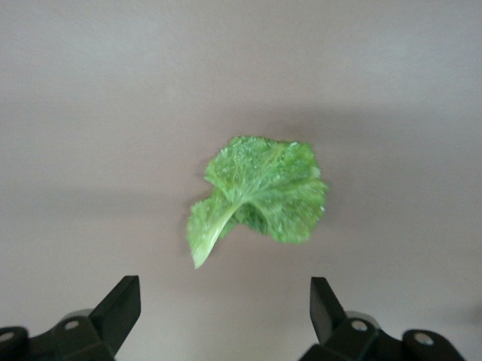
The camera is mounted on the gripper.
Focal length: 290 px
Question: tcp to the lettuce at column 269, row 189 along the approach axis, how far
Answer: That'd be 0.148 m.

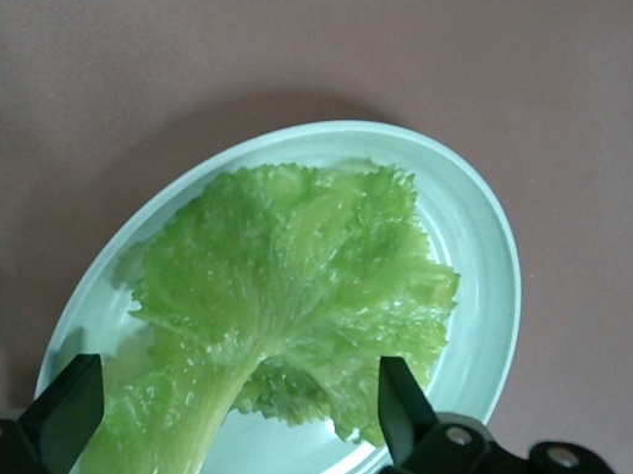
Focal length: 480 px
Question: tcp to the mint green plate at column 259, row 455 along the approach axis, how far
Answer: That'd be 0.030 m.

